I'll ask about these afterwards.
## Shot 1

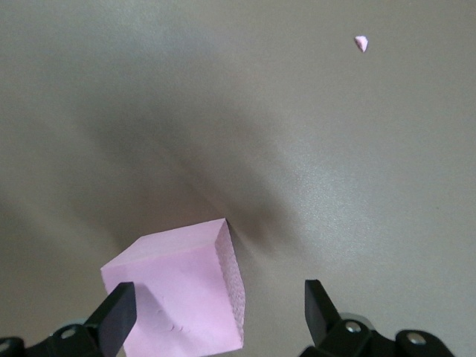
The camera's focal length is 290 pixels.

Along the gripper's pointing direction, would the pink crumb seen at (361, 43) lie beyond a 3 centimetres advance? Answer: yes
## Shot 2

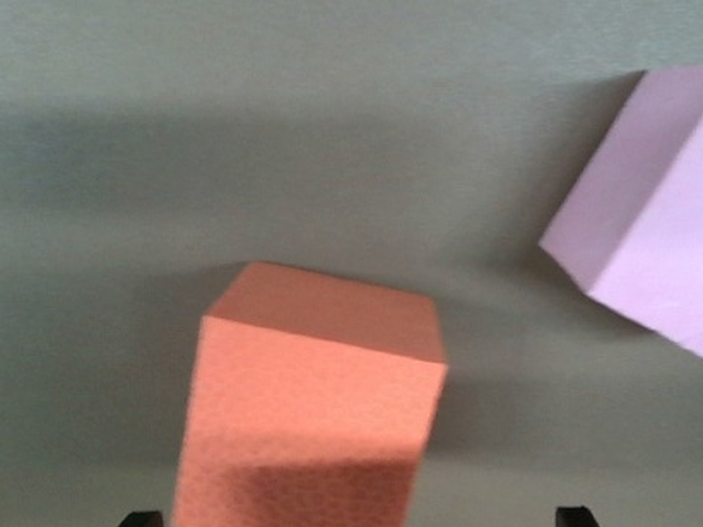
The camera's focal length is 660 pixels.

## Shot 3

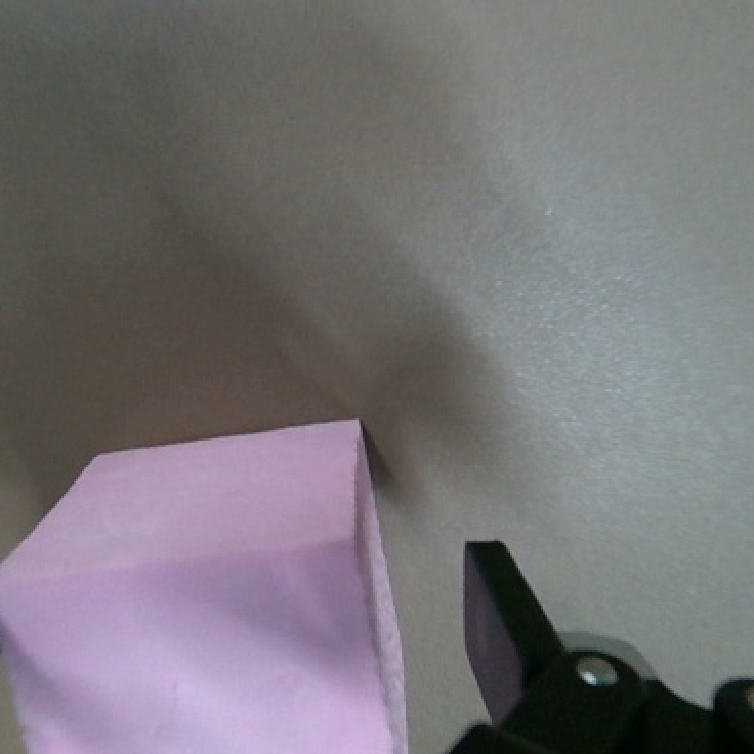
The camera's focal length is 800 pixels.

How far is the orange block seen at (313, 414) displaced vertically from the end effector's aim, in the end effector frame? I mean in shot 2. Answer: Move 2.7 centimetres up.
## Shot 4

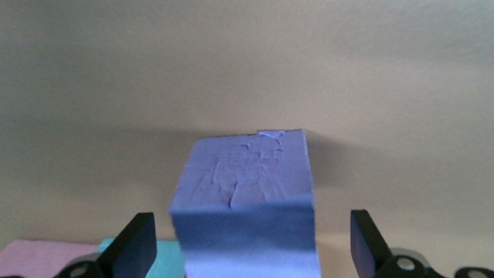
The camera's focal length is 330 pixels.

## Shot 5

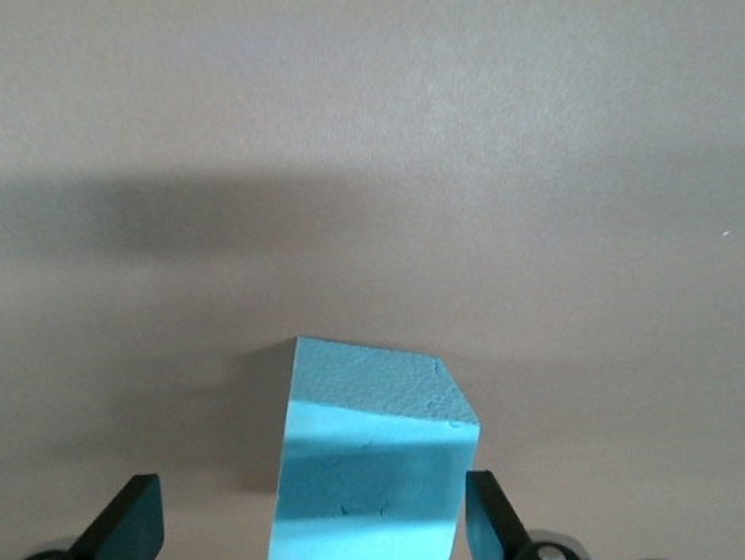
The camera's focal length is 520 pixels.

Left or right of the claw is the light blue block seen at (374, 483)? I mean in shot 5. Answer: Right, that's it.
